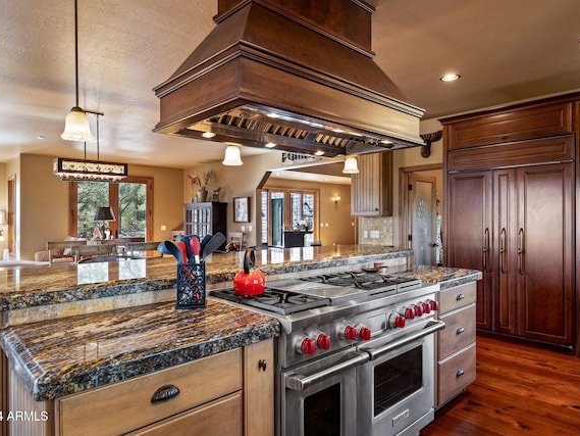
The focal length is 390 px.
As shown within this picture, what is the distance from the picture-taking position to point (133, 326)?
1.46 meters

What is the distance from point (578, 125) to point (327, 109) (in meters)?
2.94

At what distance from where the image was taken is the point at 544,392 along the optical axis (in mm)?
2804

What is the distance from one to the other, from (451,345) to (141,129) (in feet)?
16.7

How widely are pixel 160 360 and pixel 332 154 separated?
6.12 ft

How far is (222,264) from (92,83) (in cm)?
261

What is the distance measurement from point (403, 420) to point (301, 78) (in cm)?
178

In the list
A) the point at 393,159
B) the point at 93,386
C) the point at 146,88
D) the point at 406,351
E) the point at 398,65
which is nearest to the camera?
the point at 93,386

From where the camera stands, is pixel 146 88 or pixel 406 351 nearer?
pixel 406 351

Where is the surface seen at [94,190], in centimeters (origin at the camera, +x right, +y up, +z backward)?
(-453, 64, -928)

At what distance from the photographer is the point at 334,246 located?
12.2 feet

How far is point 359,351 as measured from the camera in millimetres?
1775

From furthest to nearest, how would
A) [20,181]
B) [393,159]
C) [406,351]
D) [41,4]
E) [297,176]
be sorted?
[297,176] → [20,181] → [393,159] → [41,4] → [406,351]

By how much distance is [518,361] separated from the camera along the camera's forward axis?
3.39 metres

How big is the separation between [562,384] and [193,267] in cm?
294

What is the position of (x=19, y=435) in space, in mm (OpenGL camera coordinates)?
(-880, -708, -1311)

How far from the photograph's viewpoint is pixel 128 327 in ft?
4.75

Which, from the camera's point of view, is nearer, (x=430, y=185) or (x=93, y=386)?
(x=93, y=386)

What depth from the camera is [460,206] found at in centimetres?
421

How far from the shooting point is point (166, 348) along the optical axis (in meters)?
1.21

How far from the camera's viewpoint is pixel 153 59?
333cm

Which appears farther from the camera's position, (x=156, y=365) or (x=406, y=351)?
(x=406, y=351)

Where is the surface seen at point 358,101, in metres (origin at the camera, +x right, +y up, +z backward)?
(0.33, 0.57, -1.92)
